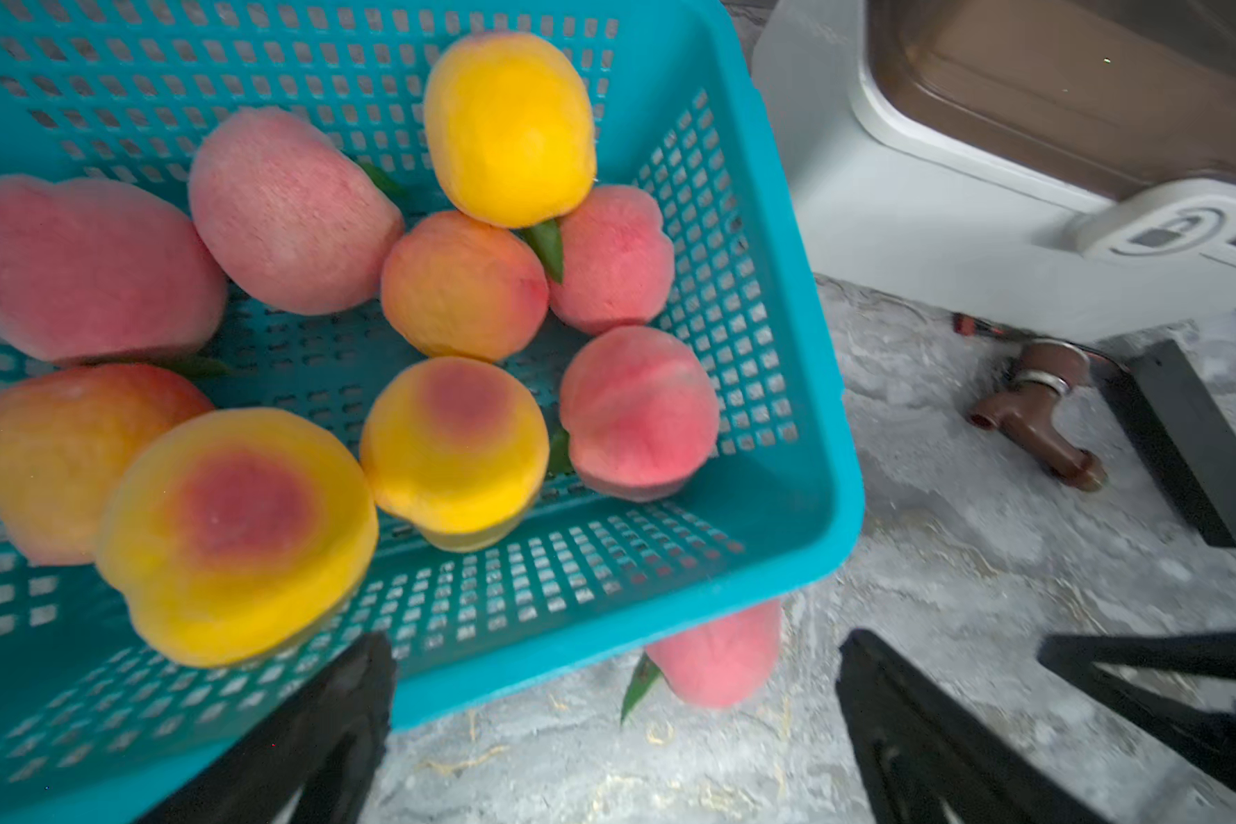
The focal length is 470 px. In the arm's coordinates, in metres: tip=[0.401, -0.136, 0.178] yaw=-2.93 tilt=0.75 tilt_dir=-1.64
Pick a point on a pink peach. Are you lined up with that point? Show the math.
Pink peach: at (638, 392)
Spot straight below the gripper: (568, 600)
Gap right in the image ≈ 0.032 m
Gap up in the image ≈ 0.077 m
Image right, in the arm's axes = (cos(yaw), sin(yaw)) = (cos(-2.93), sin(-2.93)) = (-0.978, -0.210)
Image up, in the arm's axes = (-sin(yaw), cos(yaw)) = (0.210, -0.978)
Move = gap right × image right + gap up × image up = 0.032 × (-0.978, -0.210) + 0.077 × (0.210, -0.978) = (-0.015, -0.082) m
Target = tip + move = (0.401, -0.136) + (-0.015, -0.082) = (0.386, -0.218) m
Distance to move = √((-0.015)² + (-0.082)²) = 0.083 m
Lined up (within 0.02 m)? 0.083 ≥ 0.02, so no
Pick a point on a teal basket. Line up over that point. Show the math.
Teal basket: at (100, 85)
Spot straight below the gripper: (568, 600)
Gap right in the image ≈ -0.190 m
Gap up in the image ≈ 0.186 m
Image right, in the arm's axes = (cos(yaw), sin(yaw)) = (cos(-2.93), sin(-2.93)) = (-0.978, -0.210)
Image up, in the arm's axes = (-sin(yaw), cos(yaw)) = (0.210, -0.978)
Move = gap right × image right + gap up × image up = -0.190 × (-0.978, -0.210) + 0.186 × (0.210, -0.978) = (0.225, -0.142) m
Target = tip + move = (0.401, -0.136) + (0.225, -0.142) = (0.626, -0.278) m
Distance to move = √(0.225² + (-0.142)²) = 0.266 m
Lined up before the move (within 0.02 m)? 0.266 ≥ 0.02, so no
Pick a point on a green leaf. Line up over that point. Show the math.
Green leaf: at (540, 235)
Spot straight below the gripper: (568, 600)
Gap right in the image ≈ -0.012 m
Gap up in the image ≈ 0.148 m
Image right, in the arm's axes = (cos(yaw), sin(yaw)) = (cos(-2.93), sin(-2.93)) = (-0.978, -0.210)
Image up, in the arm's axes = (-sin(yaw), cos(yaw)) = (0.210, -0.978)
Move = gap right × image right + gap up × image up = -0.012 × (-0.978, -0.210) + 0.148 × (0.210, -0.978) = (0.043, -0.142) m
Target = tip + move = (0.401, -0.136) + (0.043, -0.142) = (0.444, -0.278) m
Distance to move = √(0.043² + (-0.142)²) = 0.148 m
Lined up before the move (within 0.02 m)? 0.148 ≥ 0.02, so no
